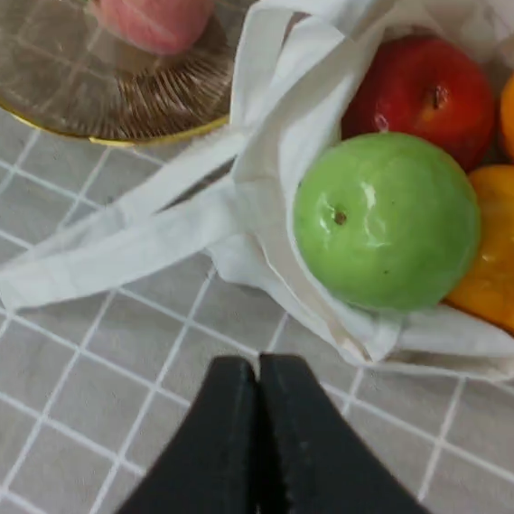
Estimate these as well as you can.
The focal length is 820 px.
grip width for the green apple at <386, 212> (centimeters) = 7.9
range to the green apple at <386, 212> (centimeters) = 33.4
